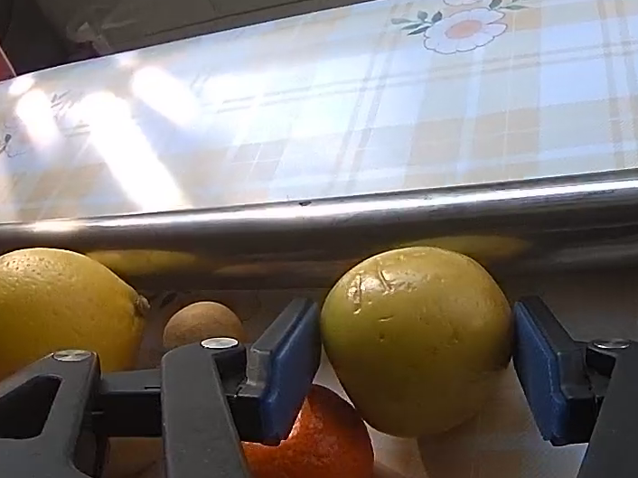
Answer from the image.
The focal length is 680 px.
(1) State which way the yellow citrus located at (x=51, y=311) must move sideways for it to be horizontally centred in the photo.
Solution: right
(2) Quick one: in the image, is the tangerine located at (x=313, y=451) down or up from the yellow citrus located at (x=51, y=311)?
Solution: down
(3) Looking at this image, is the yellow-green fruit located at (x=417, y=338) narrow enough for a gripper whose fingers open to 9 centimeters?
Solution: yes
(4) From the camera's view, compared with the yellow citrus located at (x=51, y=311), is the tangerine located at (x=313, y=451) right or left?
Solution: right
